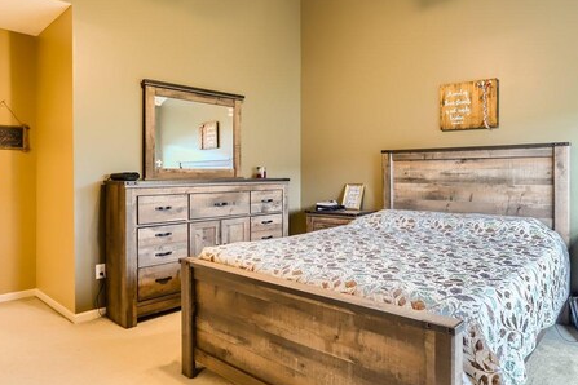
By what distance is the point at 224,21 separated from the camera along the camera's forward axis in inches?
169

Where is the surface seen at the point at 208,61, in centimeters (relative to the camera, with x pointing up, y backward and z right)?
(134, -420, -80)

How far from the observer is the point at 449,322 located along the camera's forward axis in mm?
1308

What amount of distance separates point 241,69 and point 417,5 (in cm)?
197

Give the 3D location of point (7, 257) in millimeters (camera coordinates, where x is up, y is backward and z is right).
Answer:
(-603, -4178, -2605)

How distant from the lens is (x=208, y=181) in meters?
3.80

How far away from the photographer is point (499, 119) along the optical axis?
3389 millimetres

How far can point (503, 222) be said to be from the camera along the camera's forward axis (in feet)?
9.66

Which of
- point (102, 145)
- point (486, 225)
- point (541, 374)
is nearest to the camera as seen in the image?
point (541, 374)

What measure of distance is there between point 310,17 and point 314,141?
152 centimetres

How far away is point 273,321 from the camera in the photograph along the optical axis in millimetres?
1958

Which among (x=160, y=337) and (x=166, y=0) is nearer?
(x=160, y=337)

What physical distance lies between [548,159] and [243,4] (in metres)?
3.46

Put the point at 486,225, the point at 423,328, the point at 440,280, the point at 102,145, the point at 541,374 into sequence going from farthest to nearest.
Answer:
the point at 102,145 → the point at 486,225 → the point at 541,374 → the point at 440,280 → the point at 423,328

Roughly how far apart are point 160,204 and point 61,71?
142 centimetres

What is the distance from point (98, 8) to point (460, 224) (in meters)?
3.44

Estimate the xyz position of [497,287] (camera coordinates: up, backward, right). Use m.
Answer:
(-0.41, -1.65, 0.89)

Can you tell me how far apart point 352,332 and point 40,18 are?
149 inches

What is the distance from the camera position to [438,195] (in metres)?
3.68

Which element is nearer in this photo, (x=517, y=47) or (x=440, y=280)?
(x=440, y=280)

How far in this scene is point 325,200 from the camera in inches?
189

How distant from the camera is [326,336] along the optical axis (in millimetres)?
1723

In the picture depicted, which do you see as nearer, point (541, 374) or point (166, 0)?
point (541, 374)
